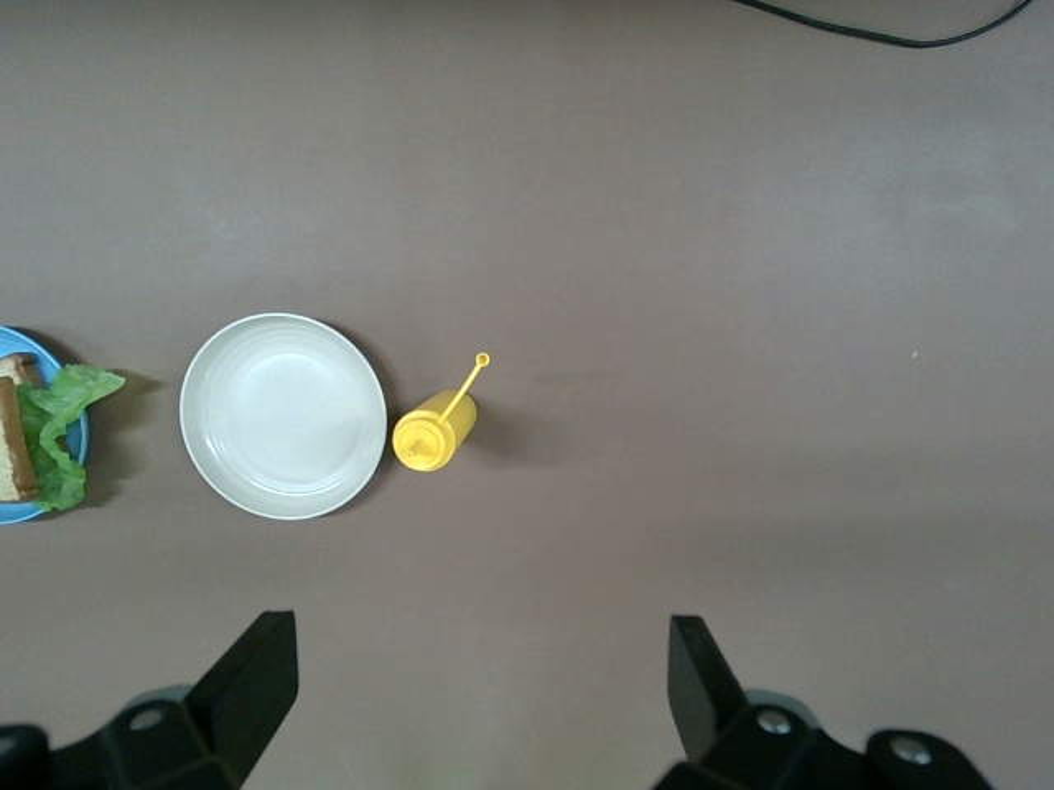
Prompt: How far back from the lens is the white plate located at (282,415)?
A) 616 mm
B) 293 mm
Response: A) 616 mm

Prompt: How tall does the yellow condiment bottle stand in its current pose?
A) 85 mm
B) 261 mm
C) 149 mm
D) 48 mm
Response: C) 149 mm

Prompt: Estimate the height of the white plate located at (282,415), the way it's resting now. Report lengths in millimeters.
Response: 19 mm

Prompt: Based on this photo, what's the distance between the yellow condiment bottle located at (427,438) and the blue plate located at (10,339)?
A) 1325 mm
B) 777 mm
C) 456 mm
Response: C) 456 mm

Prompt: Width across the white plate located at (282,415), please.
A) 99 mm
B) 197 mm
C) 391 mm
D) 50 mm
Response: B) 197 mm

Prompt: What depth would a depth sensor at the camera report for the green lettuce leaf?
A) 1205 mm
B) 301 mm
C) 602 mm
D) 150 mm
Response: C) 602 mm

